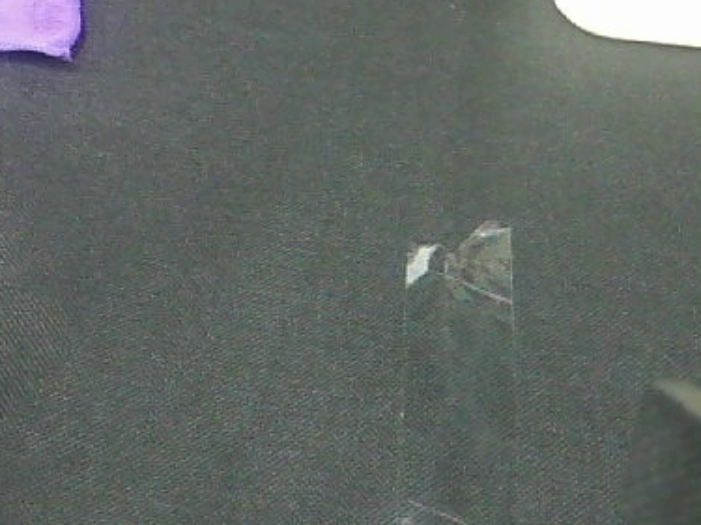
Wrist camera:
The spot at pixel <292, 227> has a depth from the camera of 40.9 cm.
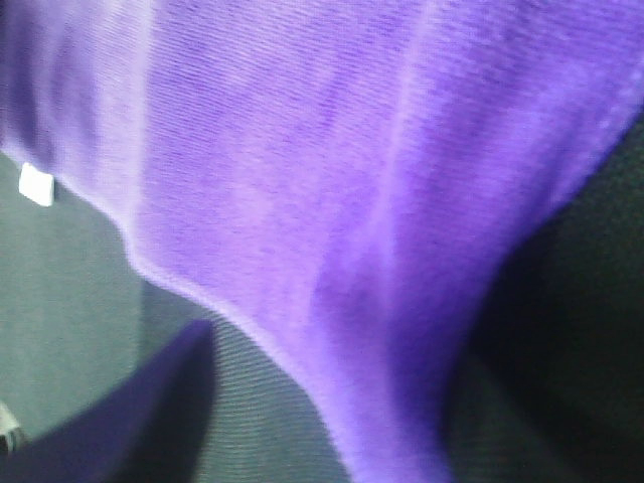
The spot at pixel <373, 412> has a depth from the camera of 10.9 cm.
